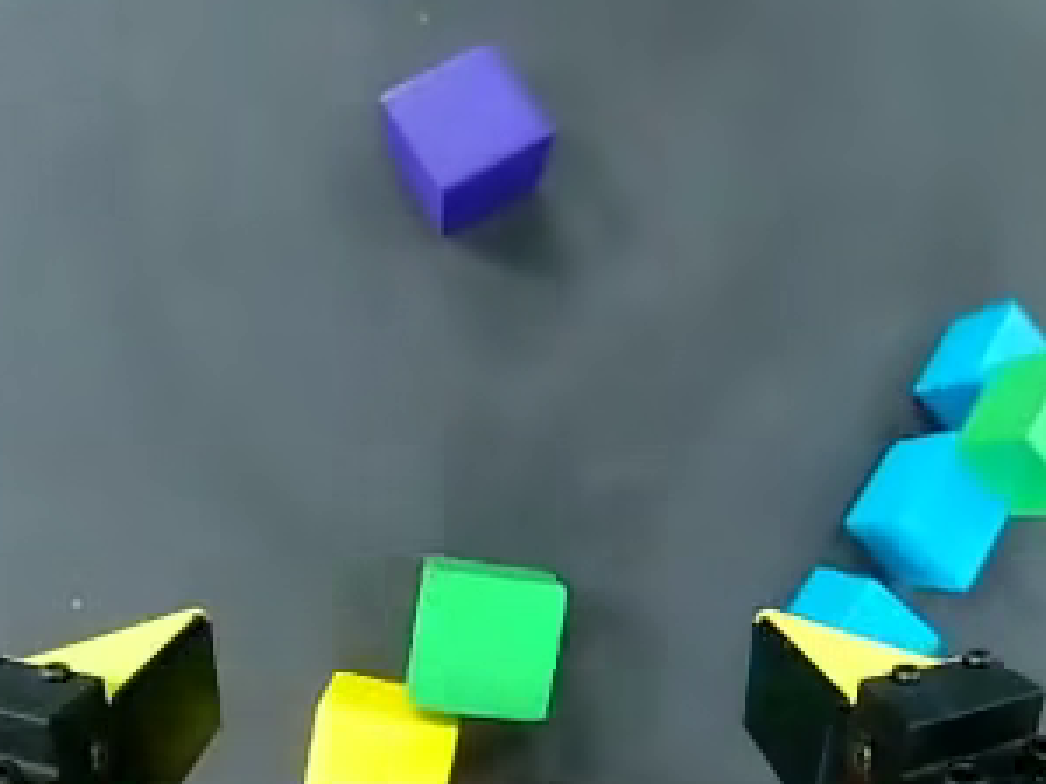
What's the camera's distance to the yellow cube at (386, 761)? Answer in a sentence. Answer: Looking through the camera, the yellow cube at (386, 761) is about 5.3 inches away.
Does the loose green cube at (491, 631) measure less than 0.69 inches from side to side? True or false? Answer: False.
